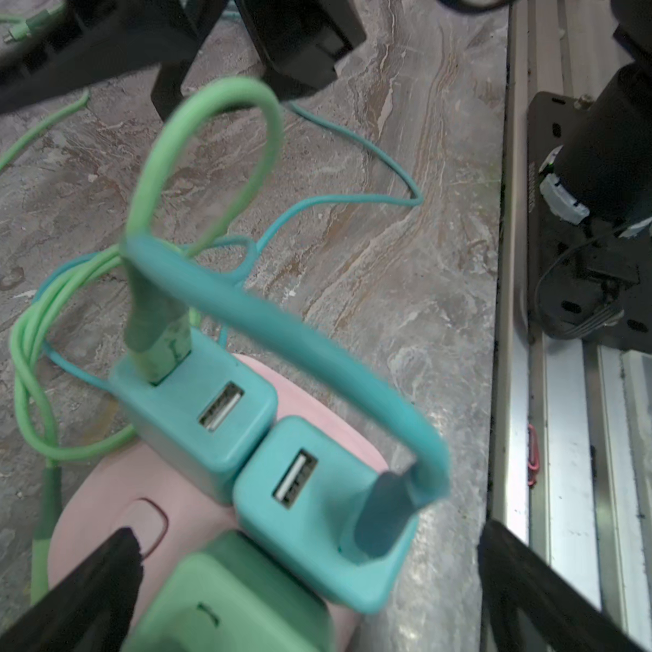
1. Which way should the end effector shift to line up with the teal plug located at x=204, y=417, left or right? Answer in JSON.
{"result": "left"}
